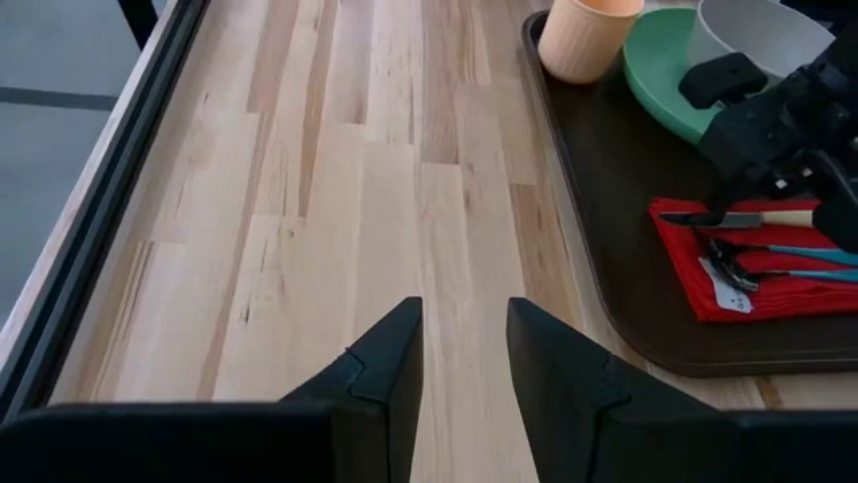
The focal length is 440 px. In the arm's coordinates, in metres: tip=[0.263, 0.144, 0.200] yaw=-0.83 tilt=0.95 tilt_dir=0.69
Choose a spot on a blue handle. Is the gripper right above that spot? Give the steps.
Blue handle: at (835, 277)
Going straight down, the gripper lands at: (430, 454)
Gap right in the image ≈ 0.365 m
Gap up in the image ≈ 0.147 m
Image right, in the arm's axes = (cos(yaw), sin(yaw)) = (cos(-0.83), sin(-0.83)) = (0.675, -0.738)
Image up, in the arm's axes = (-sin(yaw), cos(yaw)) = (0.738, 0.675)
Move = gap right × image right + gap up × image up = 0.365 × (0.675, -0.738) + 0.147 × (0.738, 0.675) = (0.355, -0.170) m
Goal = tip + move = (0.263, 0.144) + (0.355, -0.170) = (0.618, -0.026) m
Length of the move = √(0.355² + (-0.170)²) = 0.394 m
Lined up (within 0.02 m)? 0.394 ≥ 0.02, so no
